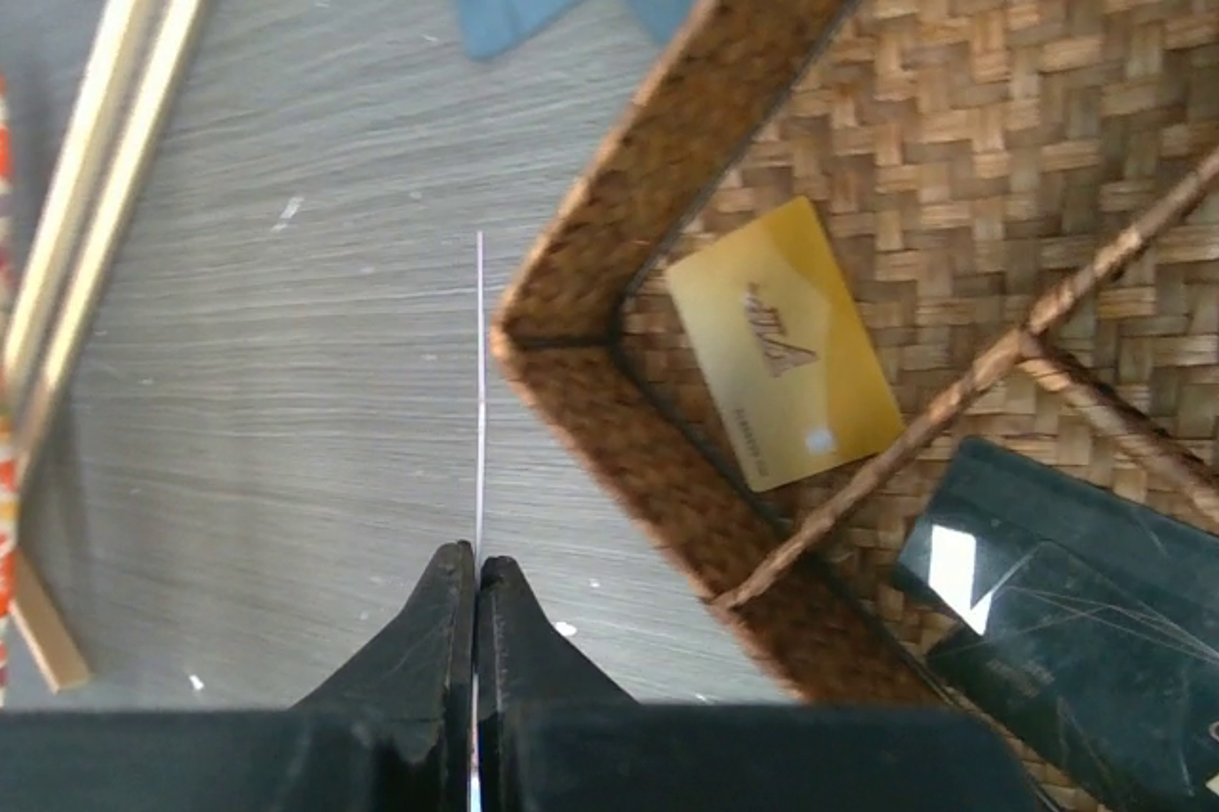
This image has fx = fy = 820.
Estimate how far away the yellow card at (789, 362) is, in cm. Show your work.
Physical size ≈ 8.4 cm
Opposite edges: (737, 232), (831, 467)
Apparent size = √((831 - 737)² + (467 - 232)²) = 253 px
Depth = focal length × physical size / apparent size = 820 × 8.4 / 253 = 27.2 cm
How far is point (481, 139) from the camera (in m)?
0.331
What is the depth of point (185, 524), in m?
0.490
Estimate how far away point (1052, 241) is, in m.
0.225
